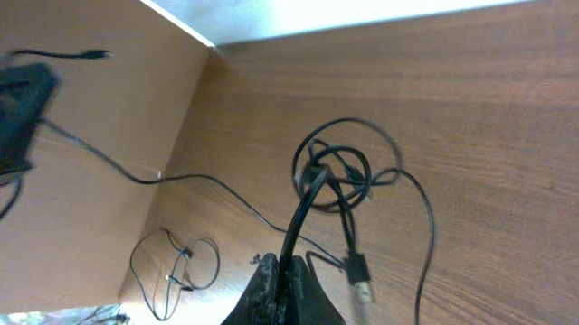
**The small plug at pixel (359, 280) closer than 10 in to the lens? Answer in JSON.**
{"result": false}

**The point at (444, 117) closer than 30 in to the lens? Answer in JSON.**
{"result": true}

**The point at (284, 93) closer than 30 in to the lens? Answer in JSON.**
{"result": true}

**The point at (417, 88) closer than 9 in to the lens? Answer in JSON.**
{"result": false}

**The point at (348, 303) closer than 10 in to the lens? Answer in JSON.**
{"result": false}

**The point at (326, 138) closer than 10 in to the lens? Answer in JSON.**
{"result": false}

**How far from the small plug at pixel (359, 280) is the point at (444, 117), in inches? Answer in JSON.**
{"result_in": 10.1}

